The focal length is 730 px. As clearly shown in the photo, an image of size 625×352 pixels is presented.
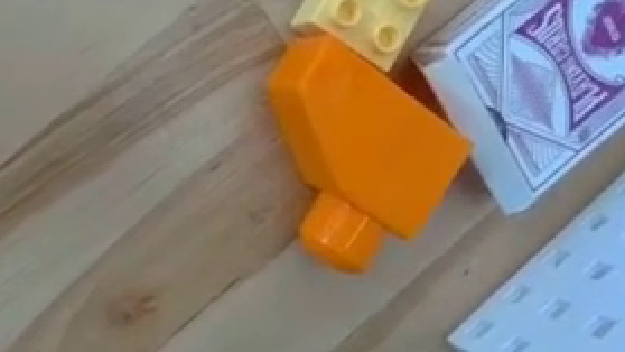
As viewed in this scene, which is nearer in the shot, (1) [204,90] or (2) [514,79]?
(1) [204,90]

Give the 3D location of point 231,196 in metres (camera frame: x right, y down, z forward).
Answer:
(-0.029, 0.007, 0.253)

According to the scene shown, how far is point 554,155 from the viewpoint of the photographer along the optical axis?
27.9 centimetres

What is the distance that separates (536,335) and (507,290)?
0.103 feet

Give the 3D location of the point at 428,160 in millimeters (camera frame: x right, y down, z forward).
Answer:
(35, -4, 245)

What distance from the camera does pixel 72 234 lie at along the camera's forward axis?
232mm

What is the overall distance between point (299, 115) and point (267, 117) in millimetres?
23

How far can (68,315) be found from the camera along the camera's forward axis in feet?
0.770

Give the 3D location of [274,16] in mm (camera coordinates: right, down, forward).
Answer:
(-14, -53, 251)

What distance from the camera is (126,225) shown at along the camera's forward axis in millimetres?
239

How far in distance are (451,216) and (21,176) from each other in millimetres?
158

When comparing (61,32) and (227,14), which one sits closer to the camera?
(61,32)

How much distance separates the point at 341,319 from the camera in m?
0.275

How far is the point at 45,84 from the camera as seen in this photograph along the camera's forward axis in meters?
0.224

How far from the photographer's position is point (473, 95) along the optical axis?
262mm

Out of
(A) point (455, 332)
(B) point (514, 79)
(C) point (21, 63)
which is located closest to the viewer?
(C) point (21, 63)

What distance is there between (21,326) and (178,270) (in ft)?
0.188

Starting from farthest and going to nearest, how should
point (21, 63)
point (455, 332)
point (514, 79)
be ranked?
point (455, 332) → point (514, 79) → point (21, 63)

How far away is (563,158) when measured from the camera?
0.920 ft

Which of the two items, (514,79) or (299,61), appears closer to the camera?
(299,61)

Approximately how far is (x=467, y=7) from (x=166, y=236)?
132 millimetres

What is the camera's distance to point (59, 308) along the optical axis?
23.3cm

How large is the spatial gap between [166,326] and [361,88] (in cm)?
10.3
